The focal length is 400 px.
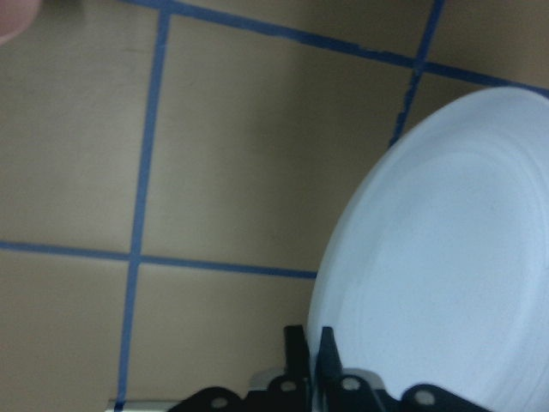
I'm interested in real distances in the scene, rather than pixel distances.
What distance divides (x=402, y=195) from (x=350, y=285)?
1.94 inches

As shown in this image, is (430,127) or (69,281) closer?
(430,127)

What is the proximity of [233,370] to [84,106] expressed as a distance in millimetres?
342

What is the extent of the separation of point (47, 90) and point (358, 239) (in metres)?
0.309

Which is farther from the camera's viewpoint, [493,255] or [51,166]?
[51,166]

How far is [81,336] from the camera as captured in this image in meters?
0.439

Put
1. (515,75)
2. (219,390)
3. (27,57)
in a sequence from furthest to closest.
(515,75)
(27,57)
(219,390)

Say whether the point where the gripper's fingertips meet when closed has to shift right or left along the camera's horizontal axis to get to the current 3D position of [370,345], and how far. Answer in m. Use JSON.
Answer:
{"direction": "right", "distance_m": 0.034}

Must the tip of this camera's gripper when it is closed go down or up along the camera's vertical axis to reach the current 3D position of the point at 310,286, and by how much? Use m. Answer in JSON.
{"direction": "down", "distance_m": 0.034}

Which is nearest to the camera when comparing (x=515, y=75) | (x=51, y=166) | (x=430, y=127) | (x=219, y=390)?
(x=219, y=390)

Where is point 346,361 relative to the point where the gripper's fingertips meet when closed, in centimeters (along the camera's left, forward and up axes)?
(-2.1, 2.9, -1.6)

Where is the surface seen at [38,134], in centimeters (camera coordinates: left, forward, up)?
(21.4, 35.7, 6.6)

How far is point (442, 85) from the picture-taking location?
396 mm

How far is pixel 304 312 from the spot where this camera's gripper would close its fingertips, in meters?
0.324

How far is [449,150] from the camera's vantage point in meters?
0.189

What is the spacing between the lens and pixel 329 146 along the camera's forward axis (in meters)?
0.402

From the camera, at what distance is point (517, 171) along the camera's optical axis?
0.198 meters

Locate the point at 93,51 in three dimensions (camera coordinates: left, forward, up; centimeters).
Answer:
(15.7, 33.9, 13.4)

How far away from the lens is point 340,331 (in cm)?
18.8

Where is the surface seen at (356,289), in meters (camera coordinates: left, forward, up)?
(-0.038, 0.191, -0.039)

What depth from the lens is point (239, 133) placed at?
1.260 feet

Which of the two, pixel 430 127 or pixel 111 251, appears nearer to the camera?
pixel 430 127

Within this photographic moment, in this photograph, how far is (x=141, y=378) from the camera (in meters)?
0.473

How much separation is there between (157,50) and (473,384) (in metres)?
0.342

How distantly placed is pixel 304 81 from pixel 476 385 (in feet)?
0.917

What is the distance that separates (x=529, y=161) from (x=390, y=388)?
5.26 inches

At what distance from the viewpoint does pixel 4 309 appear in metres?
0.415
